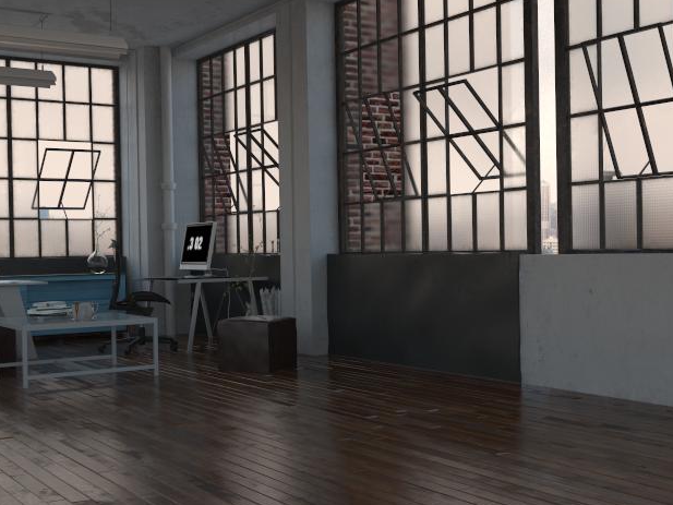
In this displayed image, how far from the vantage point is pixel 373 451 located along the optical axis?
4.53 meters

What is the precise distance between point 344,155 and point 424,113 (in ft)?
4.07

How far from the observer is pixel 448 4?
742cm

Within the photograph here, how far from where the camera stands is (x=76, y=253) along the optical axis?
1149 cm

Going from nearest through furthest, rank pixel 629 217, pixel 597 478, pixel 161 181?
pixel 597 478 → pixel 629 217 → pixel 161 181

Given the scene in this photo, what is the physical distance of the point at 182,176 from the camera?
11274 mm

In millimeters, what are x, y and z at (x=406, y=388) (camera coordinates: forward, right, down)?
(6474, 470, 916)

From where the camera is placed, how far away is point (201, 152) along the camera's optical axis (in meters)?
11.4

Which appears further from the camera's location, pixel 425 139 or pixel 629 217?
pixel 425 139

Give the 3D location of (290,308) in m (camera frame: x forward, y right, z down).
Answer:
(8.97, -0.42, 0.51)

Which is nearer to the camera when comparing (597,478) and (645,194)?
(597,478)

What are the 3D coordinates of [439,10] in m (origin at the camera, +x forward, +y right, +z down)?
(7.53, 0.80, -1.89)

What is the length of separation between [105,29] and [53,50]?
2.48 meters

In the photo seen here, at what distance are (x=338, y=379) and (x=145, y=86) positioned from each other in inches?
209

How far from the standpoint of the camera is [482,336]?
22.6 feet

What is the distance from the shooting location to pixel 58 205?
11.7m

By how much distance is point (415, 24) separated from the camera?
25.6 feet

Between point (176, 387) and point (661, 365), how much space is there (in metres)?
3.28

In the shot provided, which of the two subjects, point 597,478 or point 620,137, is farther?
point 620,137

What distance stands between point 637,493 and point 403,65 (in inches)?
198

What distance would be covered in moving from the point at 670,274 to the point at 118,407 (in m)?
3.42

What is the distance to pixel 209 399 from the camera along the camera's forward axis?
20.5ft

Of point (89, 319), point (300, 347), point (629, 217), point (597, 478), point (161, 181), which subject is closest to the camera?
point (597, 478)
